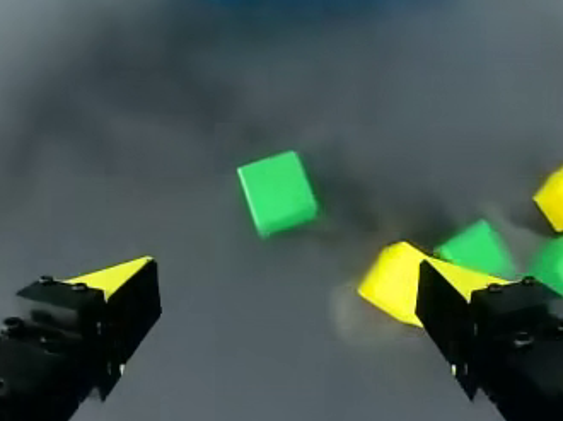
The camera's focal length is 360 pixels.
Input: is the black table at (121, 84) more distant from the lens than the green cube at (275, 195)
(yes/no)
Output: Yes.
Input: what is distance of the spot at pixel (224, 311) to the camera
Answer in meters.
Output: 0.184 meters.
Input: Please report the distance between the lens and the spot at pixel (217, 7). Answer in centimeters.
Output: 22.5 centimeters.
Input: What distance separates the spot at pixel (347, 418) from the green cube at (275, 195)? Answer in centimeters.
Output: 12.6 centimeters.
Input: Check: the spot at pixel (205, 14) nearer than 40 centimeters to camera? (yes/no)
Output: Yes.
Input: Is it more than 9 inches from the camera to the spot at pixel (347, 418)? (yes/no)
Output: No.
